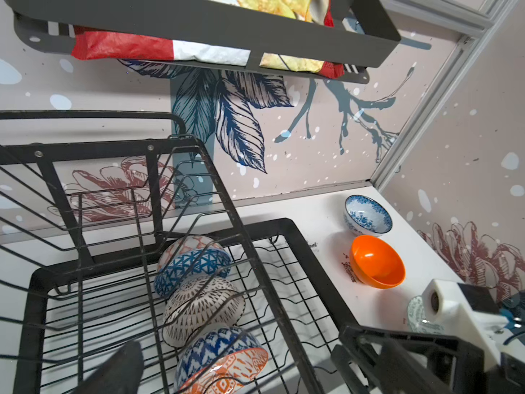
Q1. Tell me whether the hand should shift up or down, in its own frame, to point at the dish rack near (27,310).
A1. Down.

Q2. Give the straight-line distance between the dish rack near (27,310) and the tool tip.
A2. 34.7 cm.

